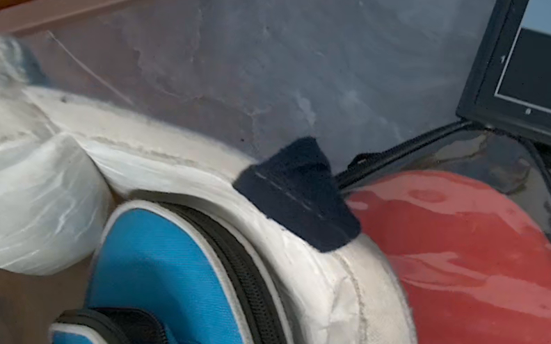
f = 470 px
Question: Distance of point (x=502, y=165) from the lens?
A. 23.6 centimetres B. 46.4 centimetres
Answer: A

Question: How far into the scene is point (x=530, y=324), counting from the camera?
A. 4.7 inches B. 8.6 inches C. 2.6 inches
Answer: B

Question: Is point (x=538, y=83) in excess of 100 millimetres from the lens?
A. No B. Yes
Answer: B

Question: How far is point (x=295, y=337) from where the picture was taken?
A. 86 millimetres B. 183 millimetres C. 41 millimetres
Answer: B

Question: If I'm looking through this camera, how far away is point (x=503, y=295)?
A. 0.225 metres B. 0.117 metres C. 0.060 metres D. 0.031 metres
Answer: A

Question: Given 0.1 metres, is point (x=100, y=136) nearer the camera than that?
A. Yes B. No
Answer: B

